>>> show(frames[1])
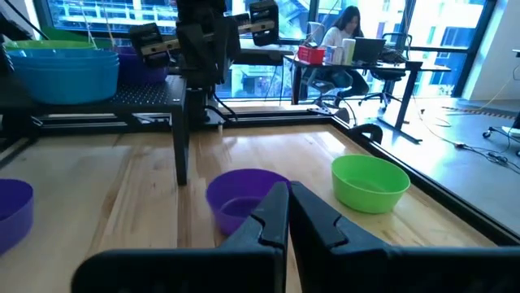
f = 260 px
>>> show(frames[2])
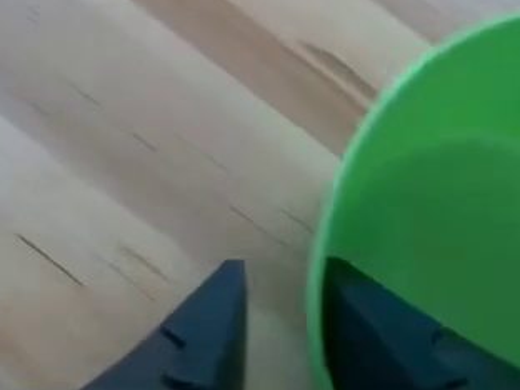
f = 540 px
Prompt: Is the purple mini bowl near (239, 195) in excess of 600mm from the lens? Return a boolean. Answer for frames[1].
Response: False

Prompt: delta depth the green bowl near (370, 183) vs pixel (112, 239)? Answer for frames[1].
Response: 147mm farther.

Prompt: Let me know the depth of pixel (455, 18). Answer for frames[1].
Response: 3950mm or so.

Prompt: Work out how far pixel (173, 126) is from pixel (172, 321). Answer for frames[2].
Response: They're about 72mm apart.

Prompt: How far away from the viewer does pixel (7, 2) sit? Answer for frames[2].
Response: Looks like 134mm.

